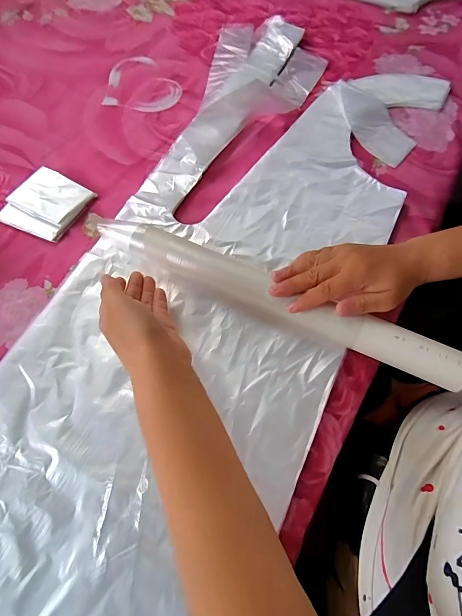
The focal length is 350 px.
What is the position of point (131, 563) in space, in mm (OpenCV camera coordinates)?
(-79, 206, 292)

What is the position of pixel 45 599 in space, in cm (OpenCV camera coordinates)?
(-14.1, 22.5, 28.5)

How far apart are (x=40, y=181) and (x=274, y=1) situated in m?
0.514

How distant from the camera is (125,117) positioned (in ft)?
1.669

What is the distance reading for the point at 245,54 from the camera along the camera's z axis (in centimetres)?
53.8

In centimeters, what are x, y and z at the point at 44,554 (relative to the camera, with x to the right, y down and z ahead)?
(-15.0, 19.9, 29.9)

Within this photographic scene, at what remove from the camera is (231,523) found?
0.717 ft

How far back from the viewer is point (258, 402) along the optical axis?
339mm

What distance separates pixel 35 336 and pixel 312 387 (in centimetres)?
28.2

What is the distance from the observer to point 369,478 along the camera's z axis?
1.159 feet

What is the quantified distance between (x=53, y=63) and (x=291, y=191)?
1.380 feet

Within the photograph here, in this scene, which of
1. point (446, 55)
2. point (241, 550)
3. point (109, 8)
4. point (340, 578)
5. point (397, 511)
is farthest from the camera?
point (109, 8)

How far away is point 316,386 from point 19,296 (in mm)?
330

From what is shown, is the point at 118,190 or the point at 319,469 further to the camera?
the point at 118,190

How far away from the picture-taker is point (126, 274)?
1.320 feet

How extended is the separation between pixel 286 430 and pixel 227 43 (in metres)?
0.584

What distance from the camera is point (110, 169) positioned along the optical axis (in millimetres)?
471

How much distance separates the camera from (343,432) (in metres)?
0.339

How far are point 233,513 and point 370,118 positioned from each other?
0.518m

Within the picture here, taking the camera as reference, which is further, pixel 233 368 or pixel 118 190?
pixel 118 190

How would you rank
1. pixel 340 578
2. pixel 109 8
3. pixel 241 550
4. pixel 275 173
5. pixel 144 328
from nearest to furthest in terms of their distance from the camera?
pixel 241 550, pixel 144 328, pixel 340 578, pixel 275 173, pixel 109 8

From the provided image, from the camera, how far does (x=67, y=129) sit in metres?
0.500
